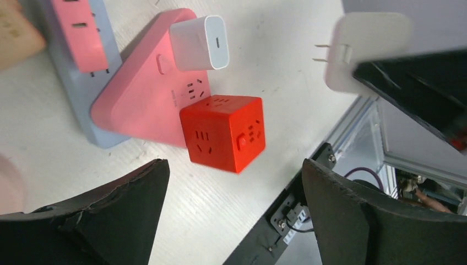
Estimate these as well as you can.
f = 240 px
> Relative to the plug at x=363, y=49, where is the white charger at x=198, y=42 along the camera's left/right, up/down and forward/back axes? In centimetres, please. Count right and up and forward as positive. Format: JSON
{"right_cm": -13.5, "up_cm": 0.7, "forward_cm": 0.4}
> Does the white charger measure more than 2.7 centimeters in width? Format: JSON
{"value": true}
